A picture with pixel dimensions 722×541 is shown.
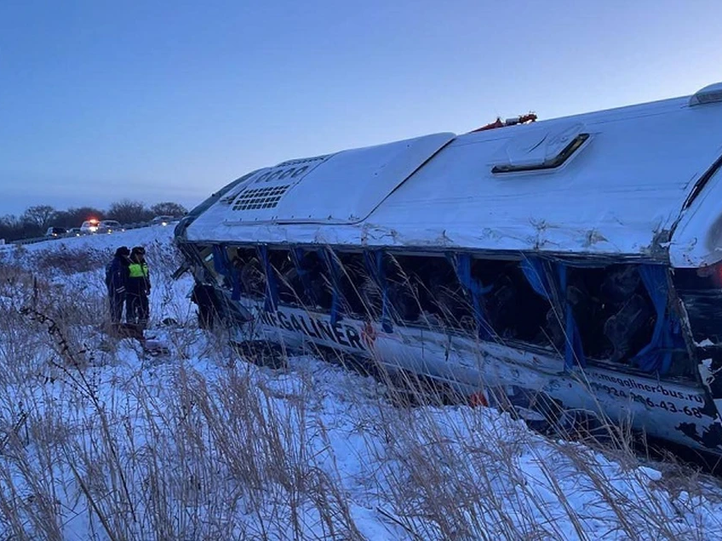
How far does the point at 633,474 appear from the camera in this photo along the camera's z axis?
10.2 ft

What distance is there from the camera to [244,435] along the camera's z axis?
3393 mm

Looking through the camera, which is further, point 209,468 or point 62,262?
point 62,262

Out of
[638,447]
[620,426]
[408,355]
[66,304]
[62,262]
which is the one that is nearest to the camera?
[620,426]

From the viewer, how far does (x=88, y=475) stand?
301 cm

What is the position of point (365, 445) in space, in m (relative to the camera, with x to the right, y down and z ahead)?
(0.03, 1.05, 3.79)

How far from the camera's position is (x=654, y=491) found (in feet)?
9.83

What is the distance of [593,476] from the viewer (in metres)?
2.51

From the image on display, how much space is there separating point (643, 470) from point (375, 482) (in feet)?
4.50

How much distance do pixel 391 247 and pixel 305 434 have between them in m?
1.99

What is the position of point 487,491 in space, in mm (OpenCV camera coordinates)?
(523, 915, 2635)

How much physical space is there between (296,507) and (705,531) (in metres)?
1.76

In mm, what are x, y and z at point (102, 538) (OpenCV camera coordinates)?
(-1136, 1181, 2755)

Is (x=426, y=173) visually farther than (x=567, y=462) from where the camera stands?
Yes

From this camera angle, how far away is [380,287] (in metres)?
5.64

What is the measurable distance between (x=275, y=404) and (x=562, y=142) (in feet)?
9.31

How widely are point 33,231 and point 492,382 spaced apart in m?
71.2

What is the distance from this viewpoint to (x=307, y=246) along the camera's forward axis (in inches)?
248

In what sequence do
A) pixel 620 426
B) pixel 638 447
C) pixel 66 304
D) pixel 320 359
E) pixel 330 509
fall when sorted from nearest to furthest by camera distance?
pixel 330 509 → pixel 620 426 → pixel 638 447 → pixel 320 359 → pixel 66 304

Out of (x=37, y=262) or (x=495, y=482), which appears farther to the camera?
(x=37, y=262)

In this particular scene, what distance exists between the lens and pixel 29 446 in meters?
3.75

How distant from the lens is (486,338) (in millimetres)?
4945

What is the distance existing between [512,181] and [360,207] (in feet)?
5.14
